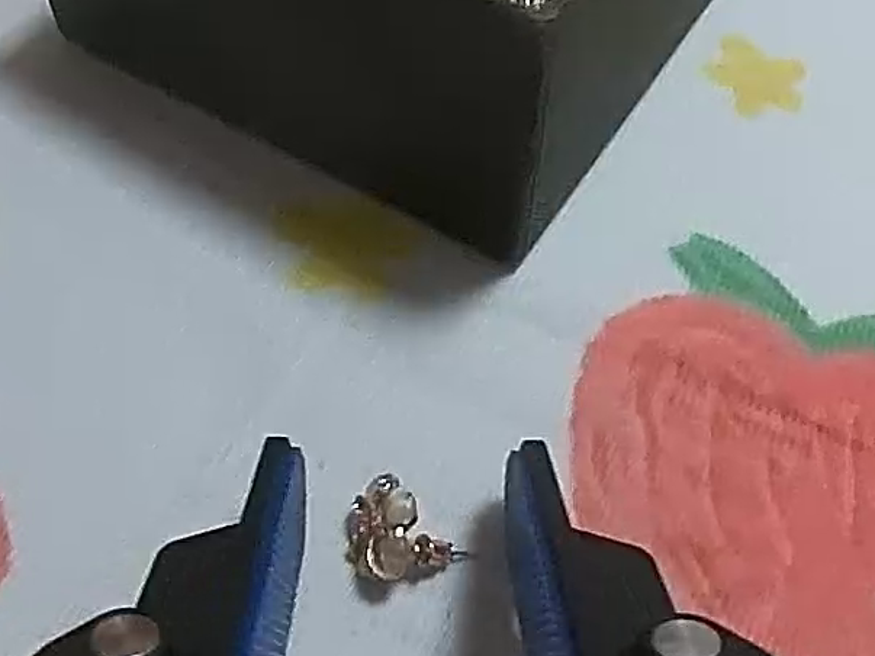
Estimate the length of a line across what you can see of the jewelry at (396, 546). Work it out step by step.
Physical size ≈ 1.5 cm
Endpoints: (356, 500), (422, 575)
Size in pixels = √((422 − 356)² + (575 − 500)²) = 100 px
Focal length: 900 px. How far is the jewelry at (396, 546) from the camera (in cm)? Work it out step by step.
Depth = focal length × physical size ÷ size in pixels = 900 × 1.5 ÷ 100 = 13.5 cm
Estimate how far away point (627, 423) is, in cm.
14.1
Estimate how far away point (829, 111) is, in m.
0.186
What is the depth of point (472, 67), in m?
0.129
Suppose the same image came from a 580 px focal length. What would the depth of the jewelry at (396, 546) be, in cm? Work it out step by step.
Depth = focal length × physical size ÷ size in pixels = 580 × 1.5 ÷ 100 = 8.7 cm
